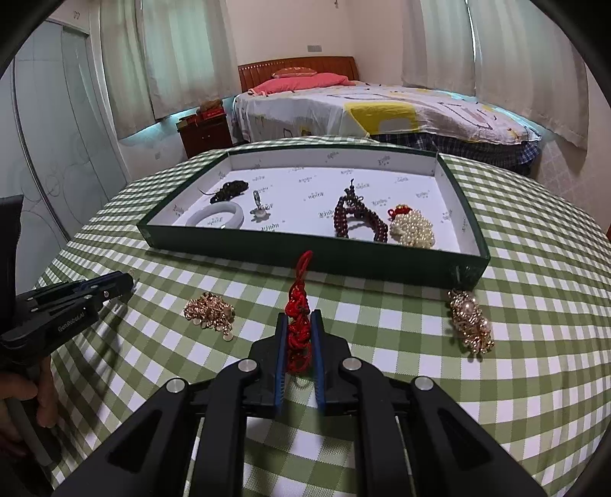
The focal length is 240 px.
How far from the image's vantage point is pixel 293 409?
0.355 ft

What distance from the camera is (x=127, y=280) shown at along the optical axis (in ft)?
0.593

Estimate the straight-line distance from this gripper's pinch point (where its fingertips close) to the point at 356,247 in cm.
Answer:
6.1

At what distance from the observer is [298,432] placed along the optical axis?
0.322ft

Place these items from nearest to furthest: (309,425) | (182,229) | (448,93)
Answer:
(309,425)
(182,229)
(448,93)

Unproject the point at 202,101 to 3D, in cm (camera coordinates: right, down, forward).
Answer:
(-94.5, -160.5, 178.8)

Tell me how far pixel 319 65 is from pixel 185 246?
110.35 inches

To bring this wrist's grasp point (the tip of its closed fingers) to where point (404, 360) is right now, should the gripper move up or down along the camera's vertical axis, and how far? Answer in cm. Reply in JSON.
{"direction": "down", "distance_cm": 2.1}

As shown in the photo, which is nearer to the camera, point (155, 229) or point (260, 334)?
point (260, 334)

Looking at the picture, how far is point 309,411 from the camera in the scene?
0.106 metres

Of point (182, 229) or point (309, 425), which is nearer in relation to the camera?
point (309, 425)

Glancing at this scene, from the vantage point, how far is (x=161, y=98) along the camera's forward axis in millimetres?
1551

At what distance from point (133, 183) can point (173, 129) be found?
6.624 feet

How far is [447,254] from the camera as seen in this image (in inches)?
4.89

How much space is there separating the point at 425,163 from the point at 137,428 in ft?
1.187

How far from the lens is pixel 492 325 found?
0.117m

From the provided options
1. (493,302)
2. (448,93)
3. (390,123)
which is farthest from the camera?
(448,93)

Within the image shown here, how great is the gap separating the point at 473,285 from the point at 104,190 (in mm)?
2283

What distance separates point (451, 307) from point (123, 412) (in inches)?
9.39

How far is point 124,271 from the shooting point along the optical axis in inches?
8.63

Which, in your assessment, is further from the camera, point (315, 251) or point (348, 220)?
point (348, 220)

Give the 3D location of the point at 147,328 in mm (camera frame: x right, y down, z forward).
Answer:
(-124, 54, 158)

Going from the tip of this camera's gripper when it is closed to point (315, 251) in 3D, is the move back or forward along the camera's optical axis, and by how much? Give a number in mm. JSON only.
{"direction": "forward", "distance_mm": 33}

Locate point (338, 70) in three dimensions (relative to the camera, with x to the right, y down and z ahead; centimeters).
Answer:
(48.0, -223.5, 200.8)

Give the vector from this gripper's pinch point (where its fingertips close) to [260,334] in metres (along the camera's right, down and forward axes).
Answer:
(-0.025, 0.010, 0.017)

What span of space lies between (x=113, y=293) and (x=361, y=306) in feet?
0.677

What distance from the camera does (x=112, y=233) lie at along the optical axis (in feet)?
0.997
